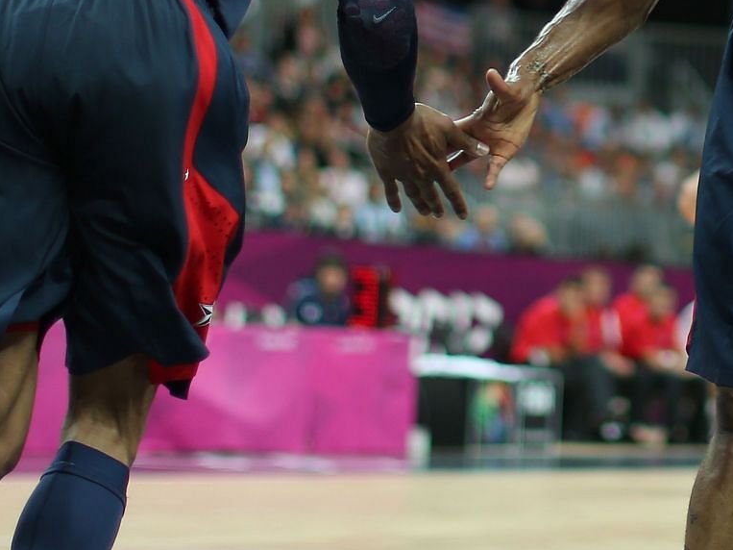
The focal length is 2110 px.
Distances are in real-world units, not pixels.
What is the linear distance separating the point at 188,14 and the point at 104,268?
0.45m

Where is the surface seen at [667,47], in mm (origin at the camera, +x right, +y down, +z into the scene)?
(3993, -3016, 27896)

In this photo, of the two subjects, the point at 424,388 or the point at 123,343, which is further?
the point at 424,388

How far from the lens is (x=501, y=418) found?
56.7 ft

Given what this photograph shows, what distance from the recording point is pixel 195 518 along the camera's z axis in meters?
9.60

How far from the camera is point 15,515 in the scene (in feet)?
31.4

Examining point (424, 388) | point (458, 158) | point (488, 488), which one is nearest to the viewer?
point (458, 158)

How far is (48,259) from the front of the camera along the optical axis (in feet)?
11.6

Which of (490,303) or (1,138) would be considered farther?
(490,303)

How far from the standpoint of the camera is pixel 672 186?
2417 cm

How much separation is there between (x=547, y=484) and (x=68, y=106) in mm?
10154

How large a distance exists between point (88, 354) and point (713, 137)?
1.36m

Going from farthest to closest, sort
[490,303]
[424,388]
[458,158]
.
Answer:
[490,303]
[424,388]
[458,158]

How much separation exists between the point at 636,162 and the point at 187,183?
21456 millimetres

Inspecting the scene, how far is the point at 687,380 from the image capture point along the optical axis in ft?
64.3

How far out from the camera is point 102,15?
350 cm

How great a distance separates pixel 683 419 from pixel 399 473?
620 centimetres

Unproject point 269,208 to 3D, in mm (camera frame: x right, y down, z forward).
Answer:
(-881, -608, 19219)

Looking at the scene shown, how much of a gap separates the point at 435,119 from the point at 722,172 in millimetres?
588

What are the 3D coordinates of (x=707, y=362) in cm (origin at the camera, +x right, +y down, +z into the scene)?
(66, 17, 408)

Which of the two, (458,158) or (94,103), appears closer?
(94,103)

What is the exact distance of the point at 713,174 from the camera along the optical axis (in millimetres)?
4118

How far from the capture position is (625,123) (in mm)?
26332
